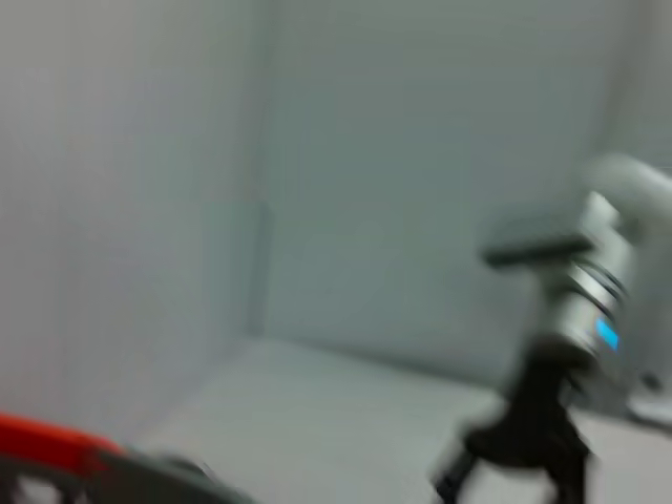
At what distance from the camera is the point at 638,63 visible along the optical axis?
72.3 centimetres

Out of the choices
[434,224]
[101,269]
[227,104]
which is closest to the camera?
[101,269]

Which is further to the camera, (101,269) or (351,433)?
(351,433)

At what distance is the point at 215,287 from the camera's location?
2.482 feet

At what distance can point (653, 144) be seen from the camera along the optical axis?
74.2 centimetres

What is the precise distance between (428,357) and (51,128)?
1.914ft

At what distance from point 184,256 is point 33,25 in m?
0.293

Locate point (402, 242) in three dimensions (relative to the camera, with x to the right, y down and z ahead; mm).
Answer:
(97, -19, 839)

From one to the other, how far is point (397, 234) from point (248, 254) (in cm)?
19.6

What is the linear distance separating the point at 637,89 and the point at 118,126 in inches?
22.24

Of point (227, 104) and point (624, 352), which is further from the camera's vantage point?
point (624, 352)

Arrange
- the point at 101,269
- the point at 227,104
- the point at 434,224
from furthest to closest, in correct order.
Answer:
the point at 434,224
the point at 227,104
the point at 101,269

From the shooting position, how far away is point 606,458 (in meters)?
0.741

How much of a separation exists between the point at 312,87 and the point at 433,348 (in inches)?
15.00

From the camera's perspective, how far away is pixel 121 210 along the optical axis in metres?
0.554

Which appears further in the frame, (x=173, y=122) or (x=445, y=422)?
(x=445, y=422)

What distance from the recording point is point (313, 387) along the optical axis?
816mm

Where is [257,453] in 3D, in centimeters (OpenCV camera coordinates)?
(-7.5, 20.9, 68.2)

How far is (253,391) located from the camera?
79.6 centimetres

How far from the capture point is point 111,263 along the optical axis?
55.7 cm

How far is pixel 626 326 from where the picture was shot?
0.819 meters

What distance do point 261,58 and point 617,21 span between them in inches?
15.74

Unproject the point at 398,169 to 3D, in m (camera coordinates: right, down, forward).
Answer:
(0.088, -0.110, 0.813)
